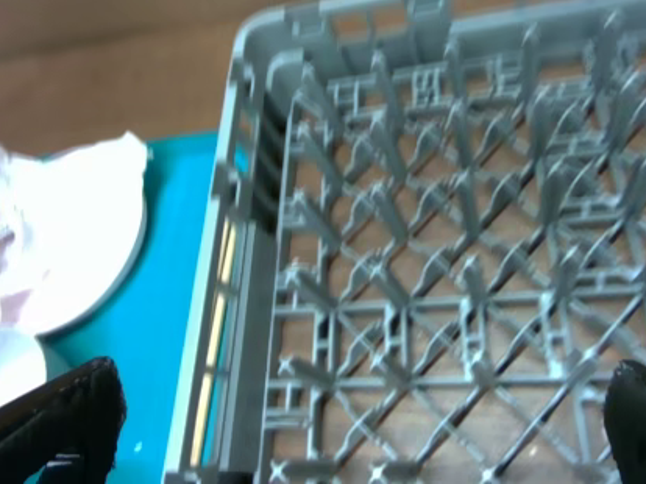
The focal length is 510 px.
Question: State the distance between the gripper fingertips and the white bowl at pixel (0,364).
Answer: About 17.6 in.

